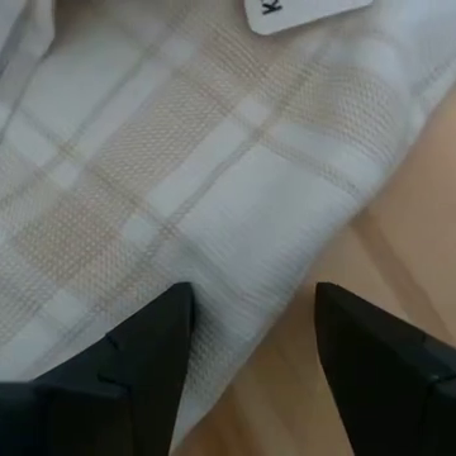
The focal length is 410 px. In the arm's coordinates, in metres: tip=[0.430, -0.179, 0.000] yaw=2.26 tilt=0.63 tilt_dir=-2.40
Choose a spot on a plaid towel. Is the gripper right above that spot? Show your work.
Plaid towel: at (199, 139)
Going straight down, the gripper lands at: (256, 303)
Offset right in the image ≈ -0.016 m
Offset up in the image ≈ 0.045 m
Image right, in the arm's axes = (cos(yaw), sin(yaw)) = (cos(2.26), sin(2.26)) = (-0.636, 0.772)
Image up, in the arm's axes = (-sin(yaw), cos(yaw)) = (-0.772, -0.636)
Move = offset right · image right + offset up · image up = -0.016 · (-0.636, 0.772) + 0.045 · (-0.772, -0.636) = (-0.025, -0.041) m
Target = tip + move = (0.430, -0.179) + (-0.025, -0.041) = (0.405, -0.220) m
Distance to move = √((-0.025)² + (-0.041)²) = 0.048 m
Lined up (within 0.02 m)? 0.048 ≥ 0.02, so no
